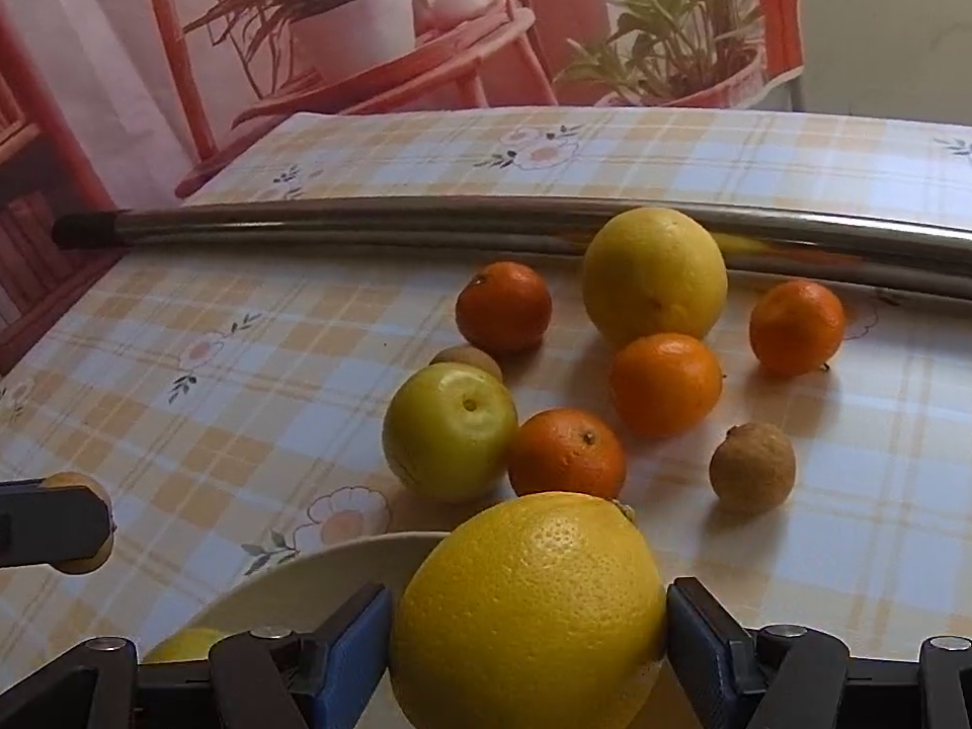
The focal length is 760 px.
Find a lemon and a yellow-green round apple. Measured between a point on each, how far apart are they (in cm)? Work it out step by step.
Lemon: at (527, 637), depth ≈ 12.7 cm
Yellow-green round apple: at (449, 421), depth ≈ 24.2 cm
Offset in the image plane ≈ 4.5 cm
Depth offset = 24.2 - 12.7 = 11.5 cm
Total distance = sqrt(offset in the image plane^2 + depth offset^2) = sqrt(4.5^2 + 11.5^2) = 12.3 cm
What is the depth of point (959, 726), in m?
0.07
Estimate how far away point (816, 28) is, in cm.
113.2
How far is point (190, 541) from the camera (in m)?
0.29
